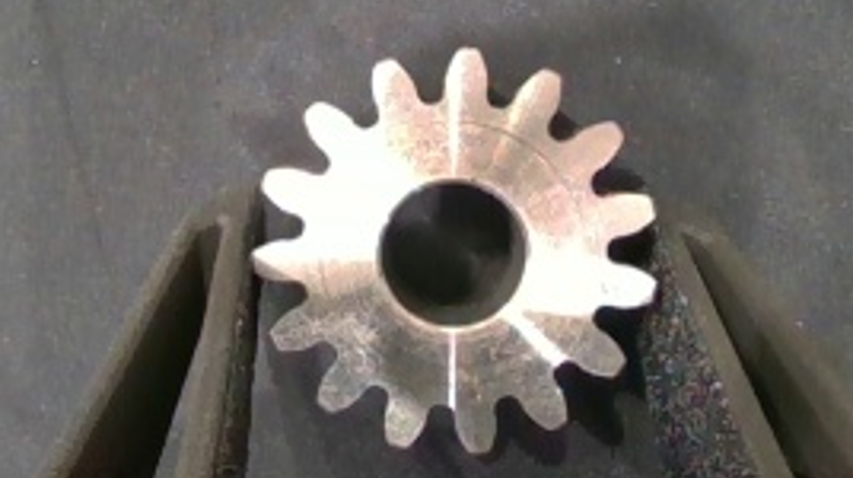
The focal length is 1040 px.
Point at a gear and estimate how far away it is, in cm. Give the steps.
Location: (453, 266)
Edge pixels: (455, 58), (455, 419)
Span in the image = 419 - 58 = 361 px
Real span ≈ 4.0 cm
Depth = focal length × real span / span in the image = 1040 × 4.0 / 361 = 11.5 cm
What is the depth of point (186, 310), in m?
0.106
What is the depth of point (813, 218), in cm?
13.0
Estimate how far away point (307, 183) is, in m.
0.116
